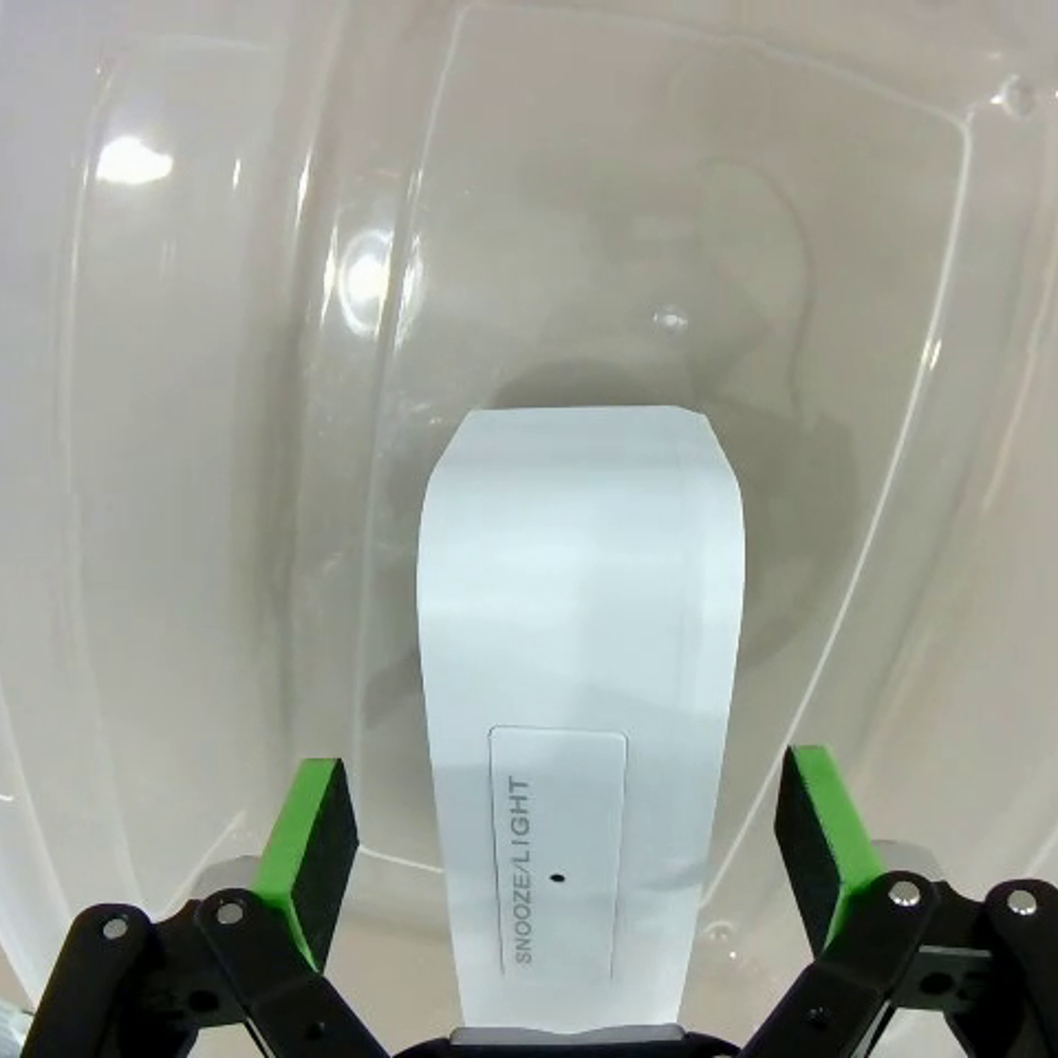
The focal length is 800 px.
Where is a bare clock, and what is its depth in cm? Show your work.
Position in the image: (583, 616)
Edge pixels: (426, 719), (728, 719)
Size in the image = 728 − 426 = 302 px
Real size ≈ 4.5 cm
Distance = focal length × real size ÷ size in the image = 800 × 4.5 ÷ 302 = 11.9 cm
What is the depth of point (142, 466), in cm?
18.5
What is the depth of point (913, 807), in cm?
21.1
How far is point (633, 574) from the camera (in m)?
0.107
